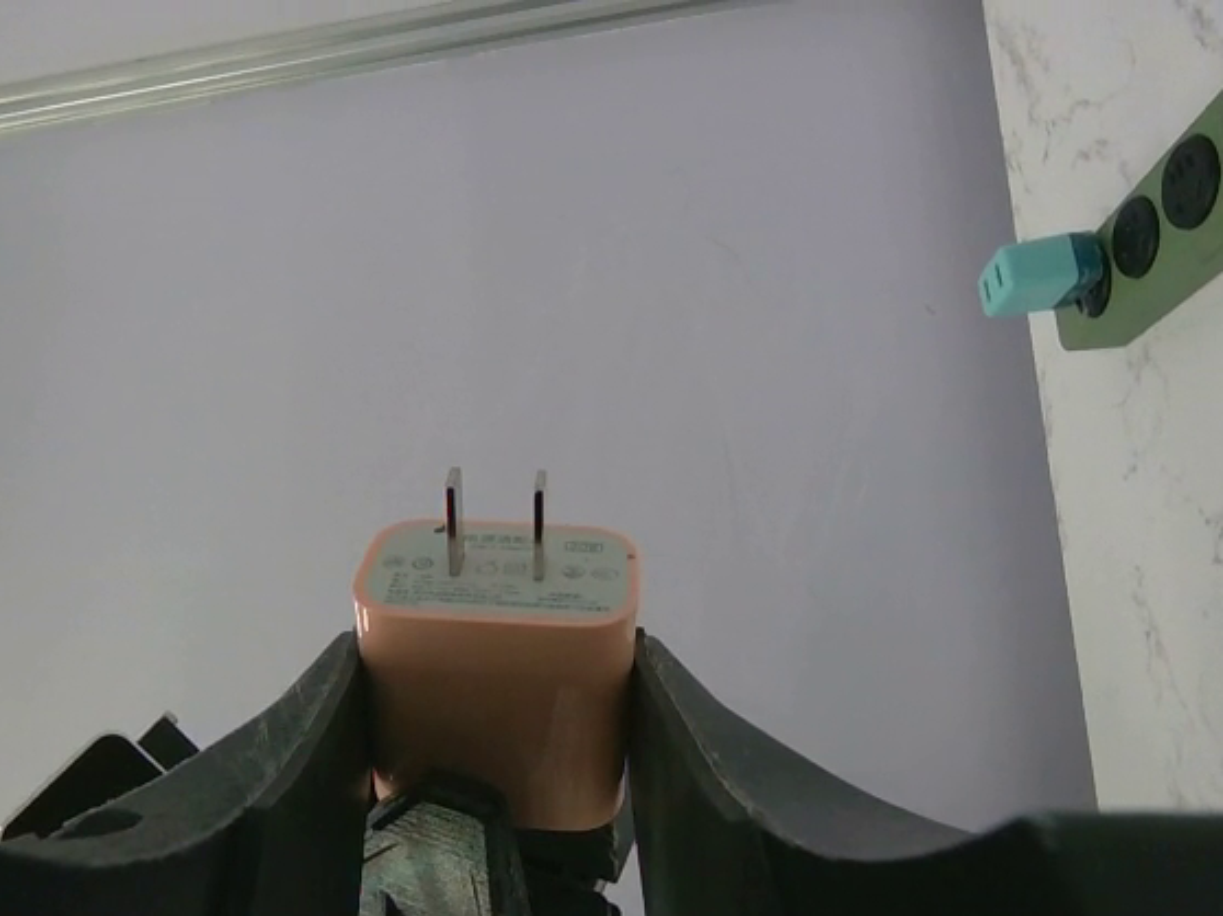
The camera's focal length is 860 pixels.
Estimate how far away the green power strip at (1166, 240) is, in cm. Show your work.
Actual span ≈ 5.2 cm
Endpoints: (1123, 204), (1211, 279)
Apparent span = √((1211 - 1123)² + (279 - 204)²) = 116 px
Distance = focal length × actual span / apparent span = 860 × 5.2 / 116 = 38.6 cm
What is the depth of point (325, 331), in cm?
72.8
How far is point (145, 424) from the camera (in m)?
0.746
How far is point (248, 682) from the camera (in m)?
0.709
